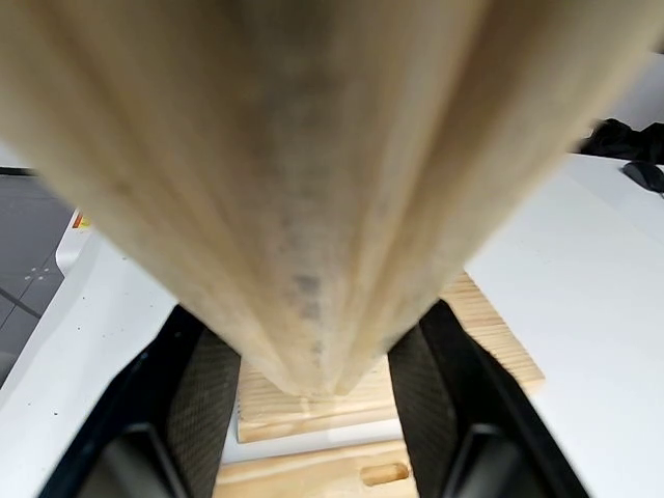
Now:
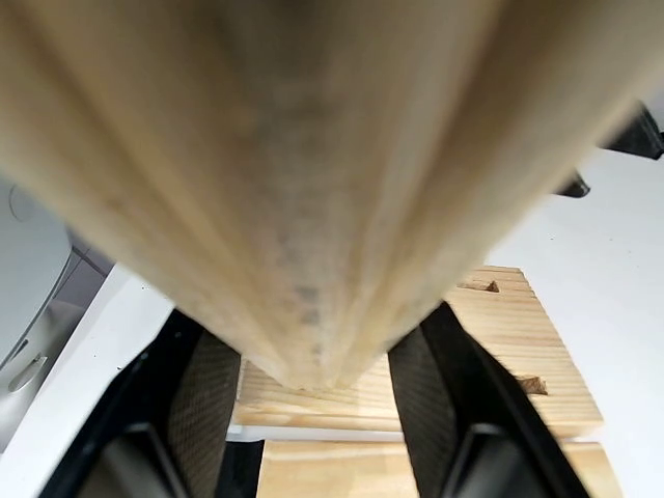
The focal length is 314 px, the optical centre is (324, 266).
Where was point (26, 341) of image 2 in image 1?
out of view
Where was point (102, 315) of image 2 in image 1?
[31, 364]
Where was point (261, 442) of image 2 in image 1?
hidden
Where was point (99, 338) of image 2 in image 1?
[29, 388]
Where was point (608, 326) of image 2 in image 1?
[517, 320]
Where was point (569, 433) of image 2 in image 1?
hidden
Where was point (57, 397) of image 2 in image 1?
out of view
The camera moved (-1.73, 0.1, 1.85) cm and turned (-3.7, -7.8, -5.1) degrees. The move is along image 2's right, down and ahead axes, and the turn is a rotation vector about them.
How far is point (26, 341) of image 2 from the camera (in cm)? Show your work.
In image 1: out of view, so can't triangulate
Depth ≈ 19.1 cm
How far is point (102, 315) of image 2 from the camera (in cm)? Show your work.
In image 1: (31, 364)
Lens distortion: small
Without the rotation = (31, 364) rotated by (3.7, 7.8, 5.1) degrees = (100, 312)
Parallax in y = 312 − 315 = -3 px, too small to triangulate
Depth ≈ 23.6 cm
